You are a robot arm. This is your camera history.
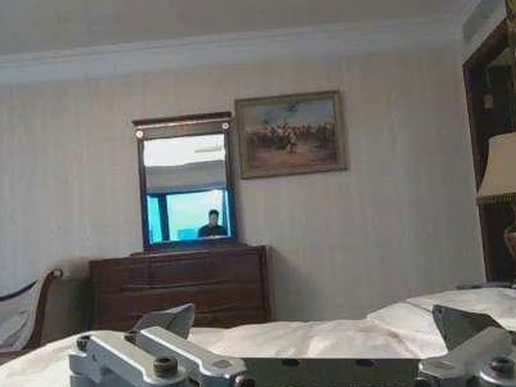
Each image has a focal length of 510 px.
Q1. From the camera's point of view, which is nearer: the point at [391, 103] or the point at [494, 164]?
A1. the point at [494, 164]

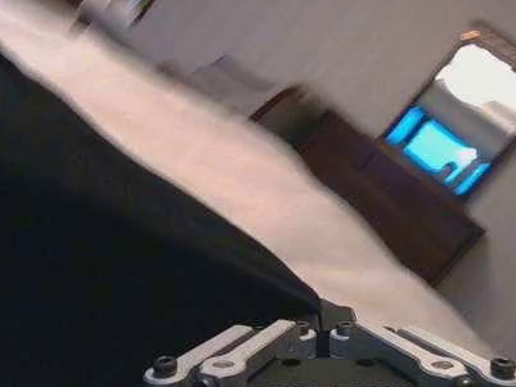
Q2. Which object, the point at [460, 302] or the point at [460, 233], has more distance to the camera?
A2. the point at [460, 302]

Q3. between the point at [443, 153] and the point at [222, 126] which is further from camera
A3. the point at [443, 153]

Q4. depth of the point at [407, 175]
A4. about 2.77 m

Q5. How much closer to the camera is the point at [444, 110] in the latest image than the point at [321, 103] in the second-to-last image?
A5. 0.61 m

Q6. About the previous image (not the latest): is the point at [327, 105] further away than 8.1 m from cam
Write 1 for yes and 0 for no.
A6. 0

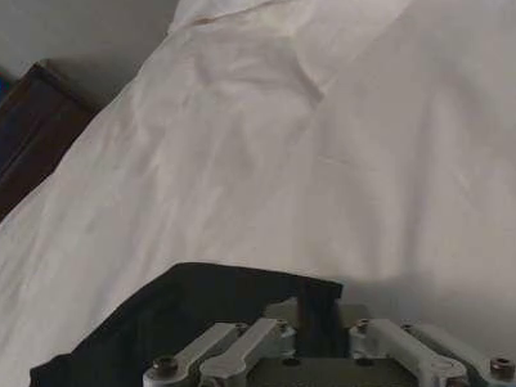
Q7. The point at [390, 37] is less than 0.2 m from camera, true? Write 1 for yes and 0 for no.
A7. 0

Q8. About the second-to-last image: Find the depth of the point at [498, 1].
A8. about 3.12 m

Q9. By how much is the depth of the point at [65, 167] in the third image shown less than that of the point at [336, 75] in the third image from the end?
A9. 2.58 m

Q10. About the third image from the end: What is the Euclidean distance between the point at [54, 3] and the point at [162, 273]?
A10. about 1.83 m

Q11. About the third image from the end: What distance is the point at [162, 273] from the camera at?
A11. about 3.28 m

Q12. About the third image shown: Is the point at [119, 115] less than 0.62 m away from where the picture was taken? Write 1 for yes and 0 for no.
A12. 0

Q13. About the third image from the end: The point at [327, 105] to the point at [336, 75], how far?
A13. about 0.25 m

